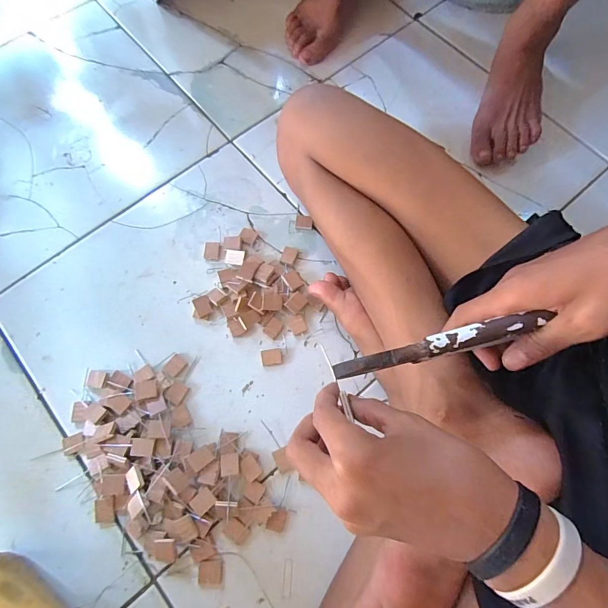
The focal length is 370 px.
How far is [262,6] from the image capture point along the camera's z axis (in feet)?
2.146

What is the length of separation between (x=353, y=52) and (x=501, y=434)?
619 mm

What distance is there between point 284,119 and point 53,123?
392mm

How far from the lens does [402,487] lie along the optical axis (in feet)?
0.658

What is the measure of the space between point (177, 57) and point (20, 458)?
621 millimetres

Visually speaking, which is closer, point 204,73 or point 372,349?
point 372,349

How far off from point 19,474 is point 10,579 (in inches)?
4.28

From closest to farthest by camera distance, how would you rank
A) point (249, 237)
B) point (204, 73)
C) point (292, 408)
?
point (292, 408)
point (249, 237)
point (204, 73)

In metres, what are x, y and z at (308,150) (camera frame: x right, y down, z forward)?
(0.005, -0.175, 0.425)

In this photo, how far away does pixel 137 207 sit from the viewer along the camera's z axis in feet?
1.736

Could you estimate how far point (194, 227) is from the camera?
20.35 inches

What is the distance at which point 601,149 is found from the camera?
0.556 metres

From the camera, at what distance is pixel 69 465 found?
423 millimetres

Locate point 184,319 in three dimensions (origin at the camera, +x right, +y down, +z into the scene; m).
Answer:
(-0.151, 0.019, 0.474)

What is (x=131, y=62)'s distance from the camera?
61.4cm

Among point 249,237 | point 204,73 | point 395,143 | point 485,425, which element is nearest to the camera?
point 485,425

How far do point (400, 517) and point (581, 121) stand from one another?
2.168 ft

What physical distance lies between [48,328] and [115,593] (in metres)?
0.309

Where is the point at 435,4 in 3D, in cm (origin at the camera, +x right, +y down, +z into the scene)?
(23.0, -52.4, 65.2)

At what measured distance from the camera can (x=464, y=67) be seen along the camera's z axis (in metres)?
0.604

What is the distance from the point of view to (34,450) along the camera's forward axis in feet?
1.410

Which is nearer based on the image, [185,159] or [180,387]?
[180,387]

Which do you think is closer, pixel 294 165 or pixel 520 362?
pixel 520 362
